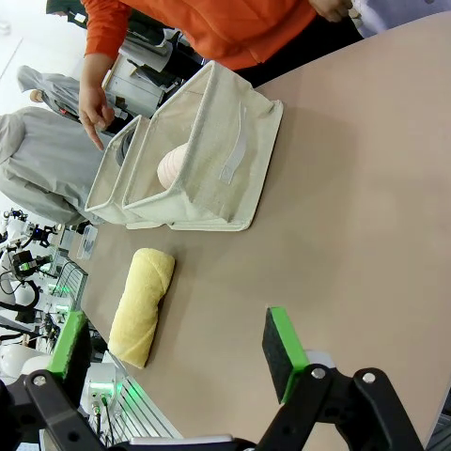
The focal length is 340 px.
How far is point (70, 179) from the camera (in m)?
1.470
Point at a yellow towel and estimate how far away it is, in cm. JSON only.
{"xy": [151, 268], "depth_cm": 60.7}
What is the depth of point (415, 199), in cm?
26.3
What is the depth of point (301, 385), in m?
0.089
